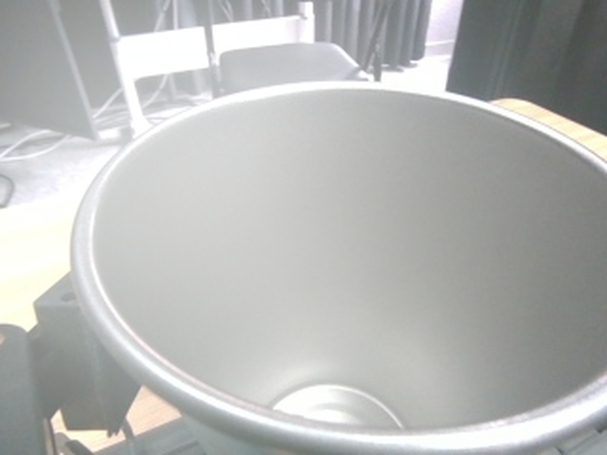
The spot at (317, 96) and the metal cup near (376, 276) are 2.3 inches apart.
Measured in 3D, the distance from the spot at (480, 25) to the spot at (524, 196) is 52.2 inches.
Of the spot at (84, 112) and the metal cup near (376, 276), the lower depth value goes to the metal cup near (376, 276).
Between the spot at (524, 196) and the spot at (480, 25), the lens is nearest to the spot at (524, 196).
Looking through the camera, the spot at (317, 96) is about 4.4 inches away.
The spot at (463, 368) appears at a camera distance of 4.2 inches.
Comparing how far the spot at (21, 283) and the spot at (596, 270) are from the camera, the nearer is the spot at (596, 270).
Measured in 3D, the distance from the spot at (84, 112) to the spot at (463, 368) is 63.0 inches.
